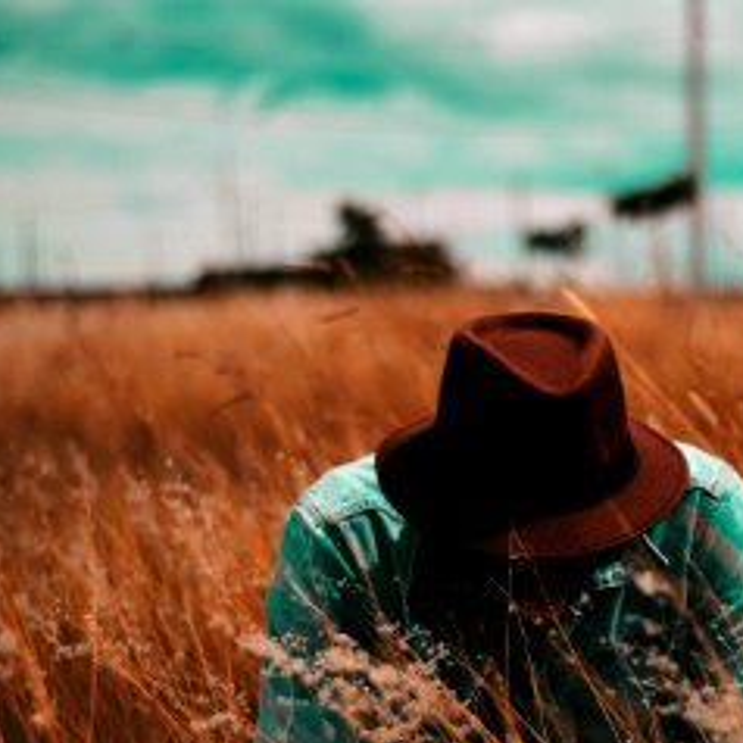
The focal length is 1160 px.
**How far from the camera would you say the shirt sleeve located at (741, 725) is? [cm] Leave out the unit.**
97.8

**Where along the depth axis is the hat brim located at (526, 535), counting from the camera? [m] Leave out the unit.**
1.075

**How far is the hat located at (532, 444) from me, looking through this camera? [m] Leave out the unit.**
1.080

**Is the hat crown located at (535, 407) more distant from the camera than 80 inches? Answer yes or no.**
No

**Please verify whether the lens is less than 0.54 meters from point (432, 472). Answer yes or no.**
No

